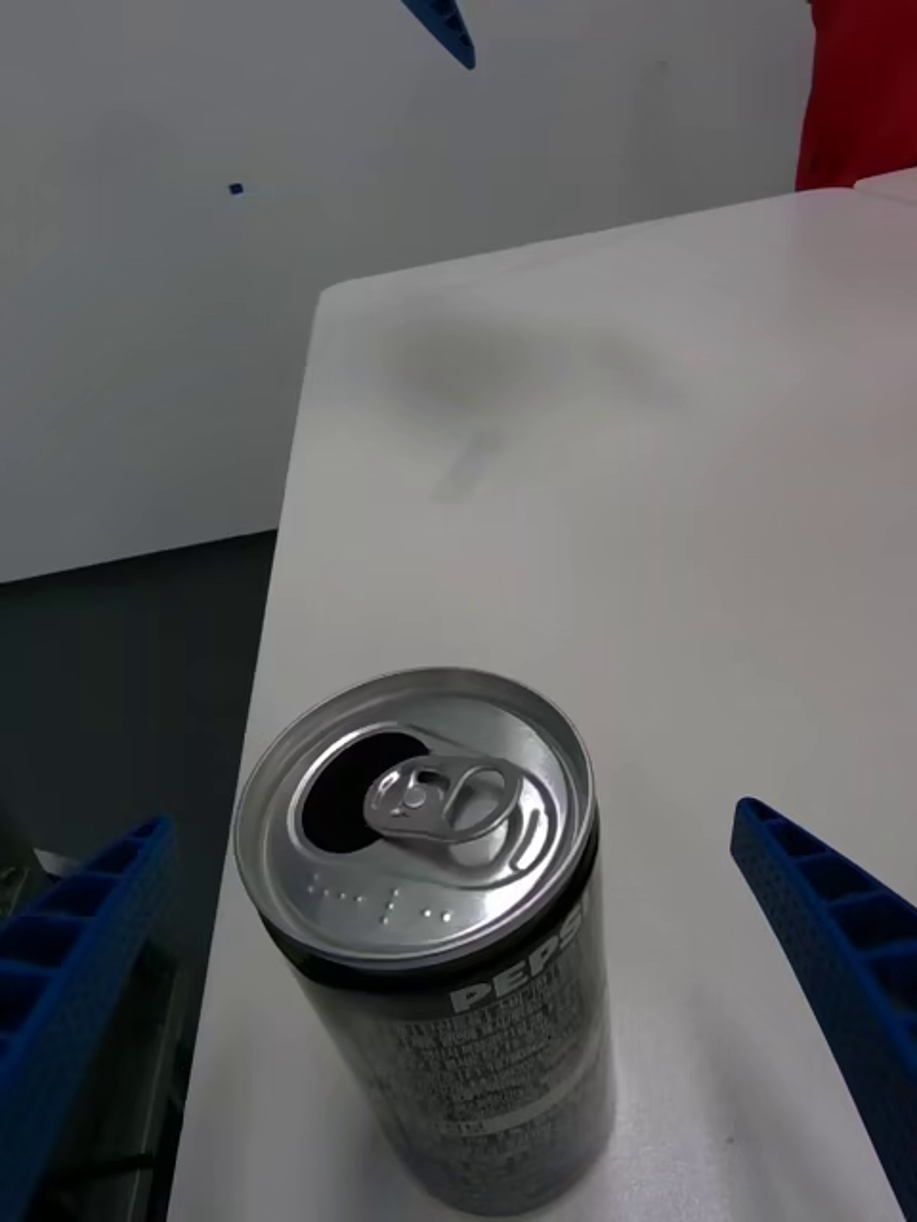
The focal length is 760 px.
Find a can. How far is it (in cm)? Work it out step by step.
Position in the image: (440, 884)
Endpoints: (323, 1017), (597, 858)
Apparent size = sqrt((597 - 323)**2 + (1017 - 858)**2) = 317 px
Physical size ~ 4.3 cm
Depth = focal length * physical size / apparent size = 760 * 4.3 / 317 = 10.3 cm
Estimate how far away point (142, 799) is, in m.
1.270
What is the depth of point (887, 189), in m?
0.771
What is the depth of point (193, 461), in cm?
166.1
